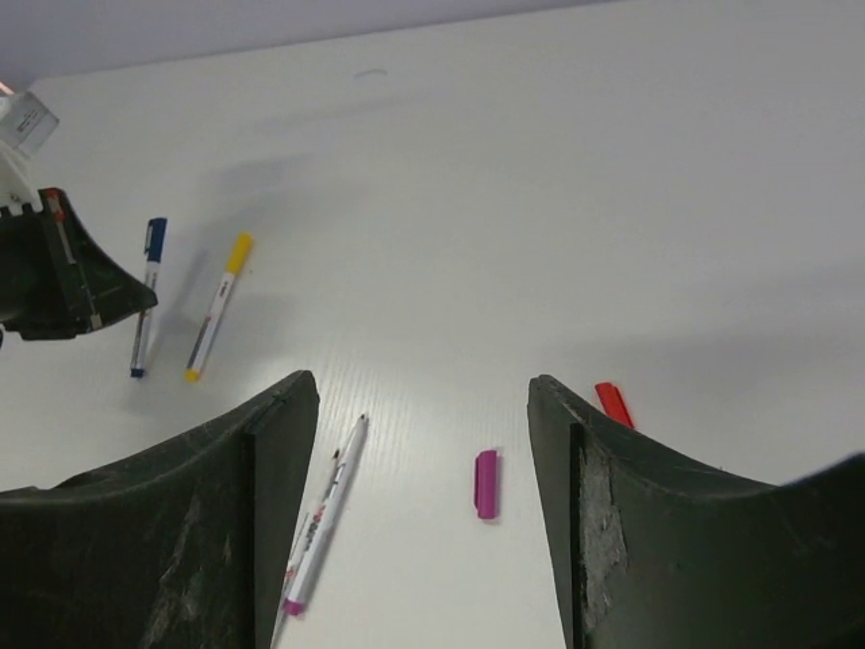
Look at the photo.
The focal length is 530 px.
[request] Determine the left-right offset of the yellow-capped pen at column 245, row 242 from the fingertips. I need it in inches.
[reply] The horizontal offset in the image from the tool tip to the yellow-capped pen at column 245, row 242 is 7.0 inches to the left.
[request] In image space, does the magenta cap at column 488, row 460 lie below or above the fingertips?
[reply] The magenta cap at column 488, row 460 appears below the fingertips in the photo.
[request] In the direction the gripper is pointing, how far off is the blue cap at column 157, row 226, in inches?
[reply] Along where the gripper points, the separation between its tips and the blue cap at column 157, row 226 is 11.2 inches.
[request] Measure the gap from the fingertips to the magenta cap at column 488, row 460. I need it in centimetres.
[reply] The magenta cap at column 488, row 460 lies roughly 20.7 centimetres from the fingertips.
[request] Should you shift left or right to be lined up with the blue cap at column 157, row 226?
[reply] Relative to the gripper, the blue cap at column 157, row 226 is on the left.
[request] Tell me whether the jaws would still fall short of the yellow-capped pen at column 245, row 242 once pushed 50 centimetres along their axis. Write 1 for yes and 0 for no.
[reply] 0
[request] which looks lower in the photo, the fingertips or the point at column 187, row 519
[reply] The point at column 187, row 519 is lower in the photo.
